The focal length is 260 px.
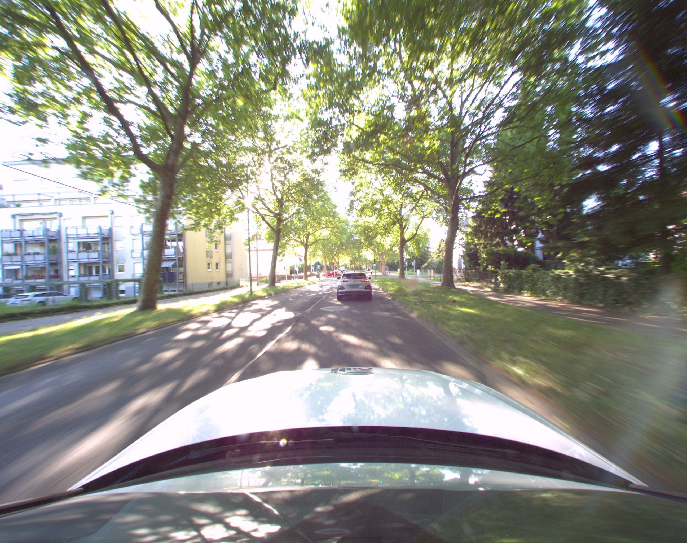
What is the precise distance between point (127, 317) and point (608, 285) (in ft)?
61.9

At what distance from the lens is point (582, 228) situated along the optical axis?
1125 cm

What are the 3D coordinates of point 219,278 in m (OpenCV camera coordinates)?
(-18.32, 1.18, 36.55)

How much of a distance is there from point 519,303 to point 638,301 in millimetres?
4000

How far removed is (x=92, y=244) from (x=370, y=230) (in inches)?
1326

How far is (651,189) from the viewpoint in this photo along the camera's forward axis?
7551 mm

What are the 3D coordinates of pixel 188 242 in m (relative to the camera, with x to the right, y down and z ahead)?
(-18.66, -3.19, 30.04)

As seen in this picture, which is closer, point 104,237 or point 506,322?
point 506,322

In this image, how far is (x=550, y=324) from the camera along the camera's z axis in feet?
18.8

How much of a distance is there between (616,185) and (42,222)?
51204mm

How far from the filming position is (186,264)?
97.1 ft

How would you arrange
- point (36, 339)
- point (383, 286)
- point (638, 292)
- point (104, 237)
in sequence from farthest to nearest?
point (104, 237)
point (383, 286)
point (638, 292)
point (36, 339)

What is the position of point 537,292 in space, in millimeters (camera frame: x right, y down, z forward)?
(11301, 1305, 15337)

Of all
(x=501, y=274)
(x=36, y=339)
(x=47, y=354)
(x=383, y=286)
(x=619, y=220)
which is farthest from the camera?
(x=383, y=286)

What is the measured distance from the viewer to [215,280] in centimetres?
3545

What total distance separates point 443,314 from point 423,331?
1783mm

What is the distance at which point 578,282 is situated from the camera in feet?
40.7

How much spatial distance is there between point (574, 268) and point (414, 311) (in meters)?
9.74

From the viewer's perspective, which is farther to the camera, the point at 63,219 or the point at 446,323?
the point at 63,219

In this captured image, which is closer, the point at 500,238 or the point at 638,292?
the point at 638,292

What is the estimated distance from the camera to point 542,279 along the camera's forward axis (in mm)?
14875

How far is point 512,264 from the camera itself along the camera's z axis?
18.9 metres

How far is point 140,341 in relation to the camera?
19.6 ft
